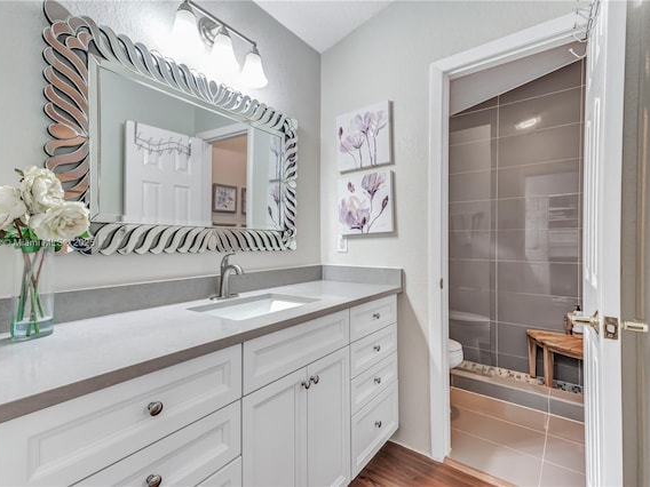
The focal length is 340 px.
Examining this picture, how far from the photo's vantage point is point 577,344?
242cm

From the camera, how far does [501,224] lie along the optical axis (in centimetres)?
283

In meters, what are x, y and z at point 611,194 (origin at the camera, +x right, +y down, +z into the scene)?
(0.75, -0.13, 0.92)

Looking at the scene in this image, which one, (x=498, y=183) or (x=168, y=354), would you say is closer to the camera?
(x=168, y=354)

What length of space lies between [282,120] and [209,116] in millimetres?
496

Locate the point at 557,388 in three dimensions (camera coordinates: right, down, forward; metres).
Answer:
(1.66, 1.03, 2.49)

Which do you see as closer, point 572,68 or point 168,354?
point 168,354

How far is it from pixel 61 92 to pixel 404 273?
170 centimetres

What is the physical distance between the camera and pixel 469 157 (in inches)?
117

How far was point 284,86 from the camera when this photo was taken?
6.60 feet

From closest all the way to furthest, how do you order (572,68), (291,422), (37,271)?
(37,271) → (291,422) → (572,68)

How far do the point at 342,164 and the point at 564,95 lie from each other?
181 cm

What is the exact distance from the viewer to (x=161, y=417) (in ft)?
2.64

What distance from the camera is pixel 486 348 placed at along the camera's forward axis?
2.91 meters

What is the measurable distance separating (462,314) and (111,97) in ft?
9.60

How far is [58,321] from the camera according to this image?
3.50 feet

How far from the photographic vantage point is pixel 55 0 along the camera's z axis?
1.08m

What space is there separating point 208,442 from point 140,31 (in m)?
1.49

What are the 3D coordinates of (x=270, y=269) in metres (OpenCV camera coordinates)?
(-0.31, 0.14, 1.89)

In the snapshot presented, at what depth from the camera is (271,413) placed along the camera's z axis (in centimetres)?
112

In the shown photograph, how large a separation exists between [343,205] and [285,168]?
426 mm

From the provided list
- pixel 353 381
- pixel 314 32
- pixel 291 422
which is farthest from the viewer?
pixel 314 32

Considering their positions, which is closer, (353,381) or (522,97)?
(353,381)
